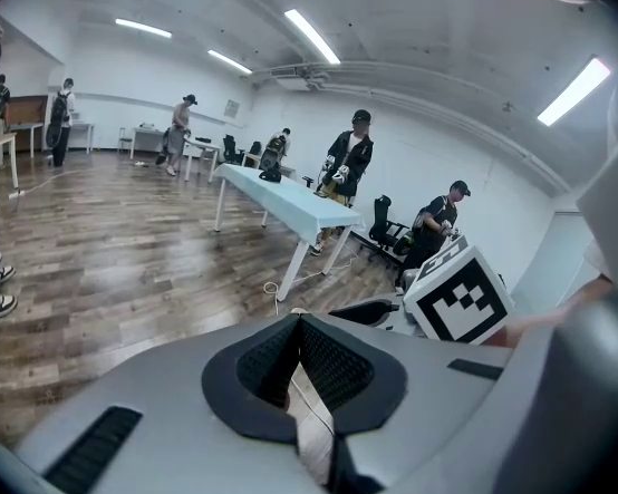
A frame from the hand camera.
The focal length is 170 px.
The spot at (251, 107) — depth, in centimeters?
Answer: 450.9 cm.
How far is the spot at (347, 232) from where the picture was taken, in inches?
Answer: 64.7 in.
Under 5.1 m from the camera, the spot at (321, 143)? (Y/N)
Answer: Y.
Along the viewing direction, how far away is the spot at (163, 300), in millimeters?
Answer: 840 mm.
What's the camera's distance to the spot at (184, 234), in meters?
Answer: 1.432 m.
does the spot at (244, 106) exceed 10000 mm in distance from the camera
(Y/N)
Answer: N.
